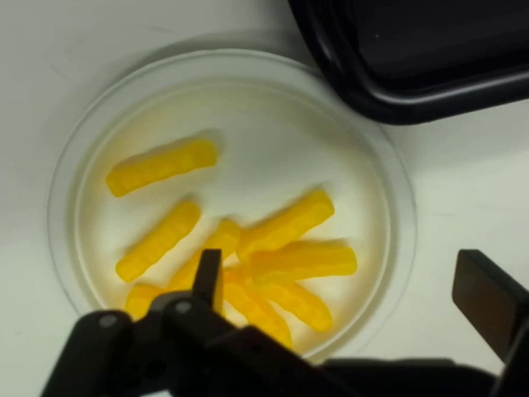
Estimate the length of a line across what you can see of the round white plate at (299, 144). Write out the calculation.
Physical size: about 17.3 cm
Edge pixels: (60, 160), (415, 231)
Size in the image = sqrt((415 - 60)^2 + (231 - 160)^2) = 362 px
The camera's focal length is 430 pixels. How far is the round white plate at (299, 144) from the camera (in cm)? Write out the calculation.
Distance = focal length * physical size / size in the image = 430 * 17.3 / 362 = 20.5 cm
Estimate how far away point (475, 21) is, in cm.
17.7
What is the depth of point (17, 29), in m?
0.186
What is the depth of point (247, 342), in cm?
9.4
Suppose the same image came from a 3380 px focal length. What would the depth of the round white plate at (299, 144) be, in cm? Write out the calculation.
Distance = focal length * physical size / size in the image = 3380 * 17.3 / 362 = 161.5 cm
